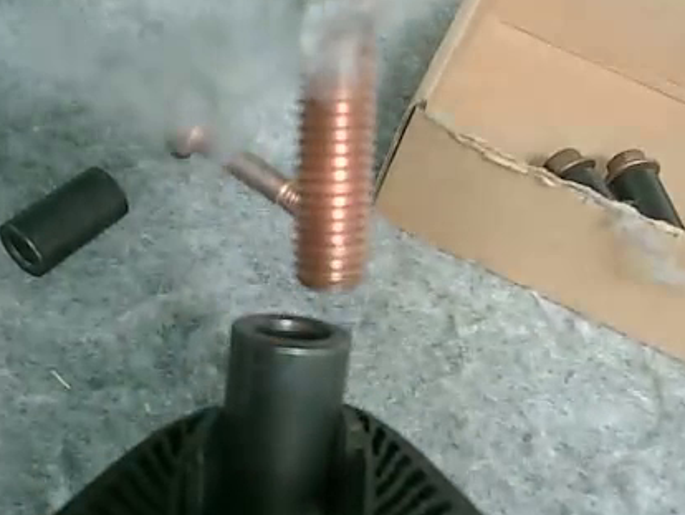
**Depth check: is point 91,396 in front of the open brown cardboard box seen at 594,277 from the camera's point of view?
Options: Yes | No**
Yes

